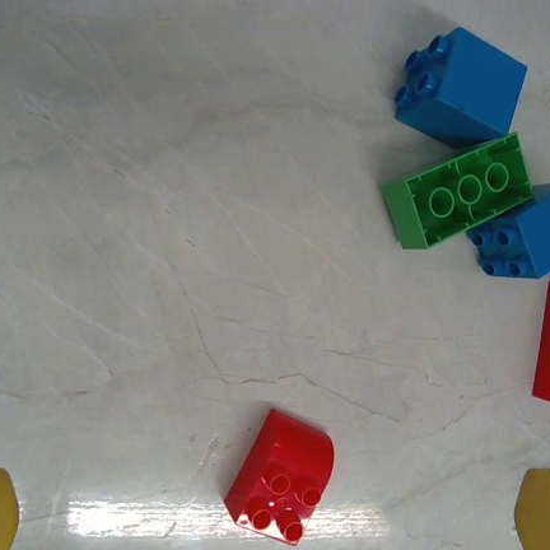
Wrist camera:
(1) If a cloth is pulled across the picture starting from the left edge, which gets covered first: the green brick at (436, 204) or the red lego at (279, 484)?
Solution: the red lego
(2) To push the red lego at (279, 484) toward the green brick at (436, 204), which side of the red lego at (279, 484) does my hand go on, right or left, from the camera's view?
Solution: left
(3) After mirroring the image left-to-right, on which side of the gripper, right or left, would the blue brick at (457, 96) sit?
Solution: left
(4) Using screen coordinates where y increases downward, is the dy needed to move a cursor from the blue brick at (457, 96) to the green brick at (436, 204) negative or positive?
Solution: positive
